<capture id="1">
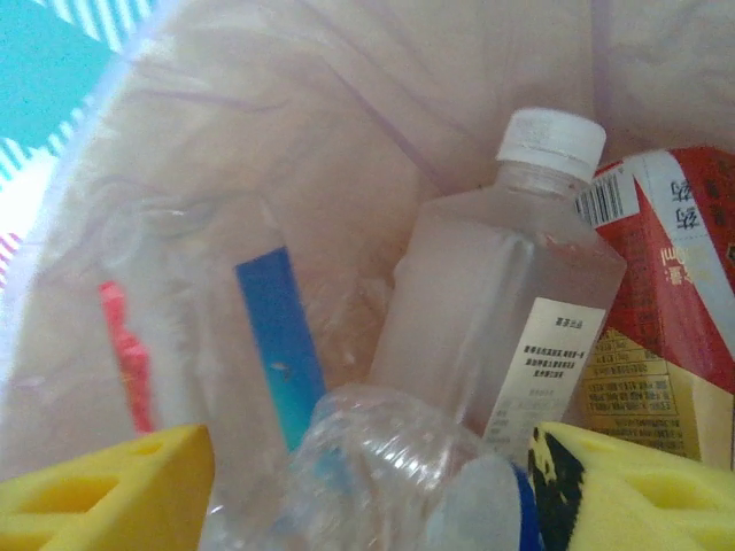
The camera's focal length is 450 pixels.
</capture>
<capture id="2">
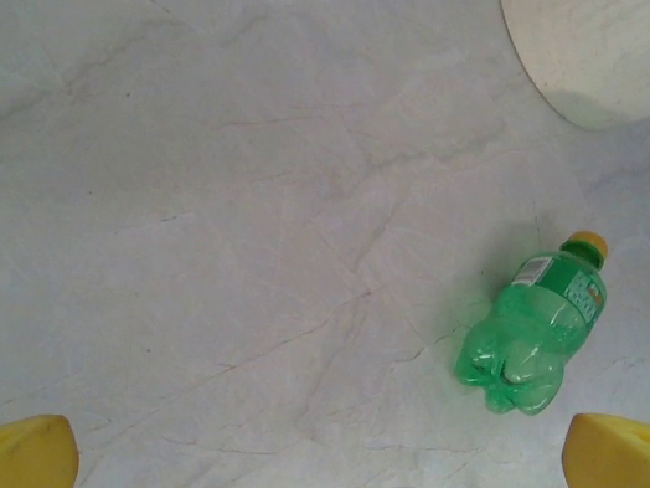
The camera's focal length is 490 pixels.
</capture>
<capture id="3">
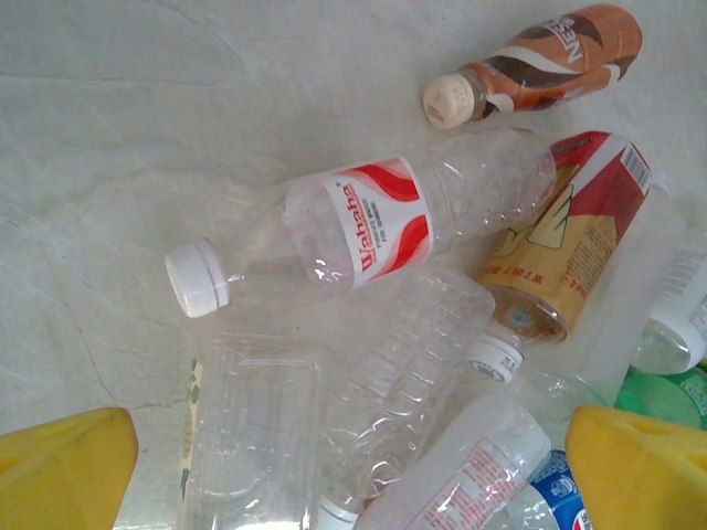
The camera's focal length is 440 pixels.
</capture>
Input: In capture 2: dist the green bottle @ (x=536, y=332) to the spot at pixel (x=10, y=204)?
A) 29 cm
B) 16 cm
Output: A
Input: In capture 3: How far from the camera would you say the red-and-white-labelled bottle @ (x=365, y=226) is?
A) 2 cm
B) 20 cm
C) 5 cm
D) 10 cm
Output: B
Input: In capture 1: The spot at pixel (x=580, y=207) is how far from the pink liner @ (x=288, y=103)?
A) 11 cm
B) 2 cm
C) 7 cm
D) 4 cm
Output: A
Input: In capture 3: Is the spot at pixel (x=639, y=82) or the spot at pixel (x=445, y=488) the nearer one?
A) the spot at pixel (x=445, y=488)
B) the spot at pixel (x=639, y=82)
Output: A
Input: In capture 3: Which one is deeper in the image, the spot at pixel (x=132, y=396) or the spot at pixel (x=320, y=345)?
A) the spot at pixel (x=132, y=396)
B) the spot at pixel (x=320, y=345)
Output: B
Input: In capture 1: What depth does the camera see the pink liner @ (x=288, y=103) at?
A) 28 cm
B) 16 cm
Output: B
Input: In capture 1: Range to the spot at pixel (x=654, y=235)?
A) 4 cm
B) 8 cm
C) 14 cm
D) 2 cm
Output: C
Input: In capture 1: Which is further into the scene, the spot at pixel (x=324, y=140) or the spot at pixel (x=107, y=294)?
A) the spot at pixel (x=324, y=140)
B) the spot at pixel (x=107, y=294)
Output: A
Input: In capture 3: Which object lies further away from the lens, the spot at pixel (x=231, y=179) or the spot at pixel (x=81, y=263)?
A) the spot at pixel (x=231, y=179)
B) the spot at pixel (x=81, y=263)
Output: A
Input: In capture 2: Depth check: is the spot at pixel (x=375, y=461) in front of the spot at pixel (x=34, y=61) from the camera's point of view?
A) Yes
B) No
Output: B
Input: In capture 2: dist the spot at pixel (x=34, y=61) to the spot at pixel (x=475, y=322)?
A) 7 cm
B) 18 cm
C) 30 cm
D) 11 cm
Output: C
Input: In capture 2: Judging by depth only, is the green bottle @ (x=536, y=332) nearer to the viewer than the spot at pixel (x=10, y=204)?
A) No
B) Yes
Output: A
